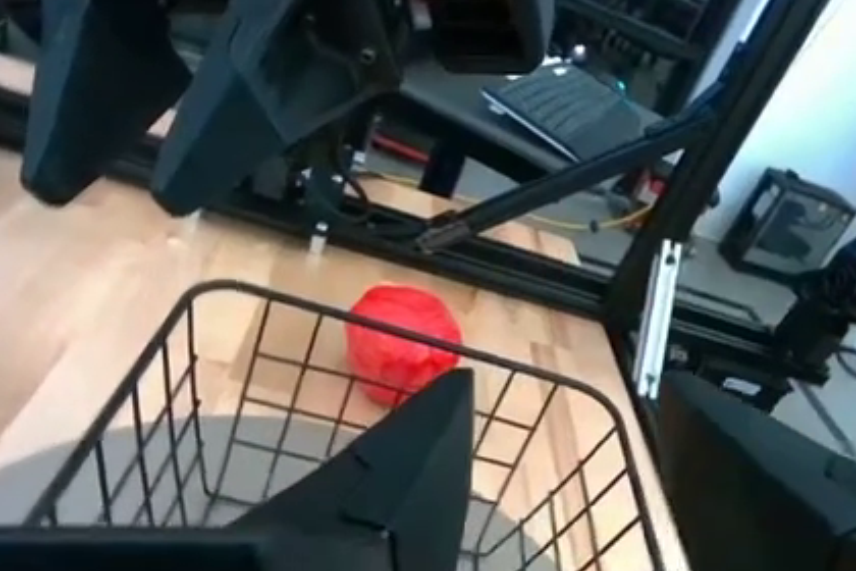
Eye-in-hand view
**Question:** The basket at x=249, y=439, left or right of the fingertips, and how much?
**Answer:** 6.6 inches to the left, more or less.

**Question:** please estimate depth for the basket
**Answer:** I'd say 15.9 inches.

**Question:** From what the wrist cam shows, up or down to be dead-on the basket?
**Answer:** It's down.

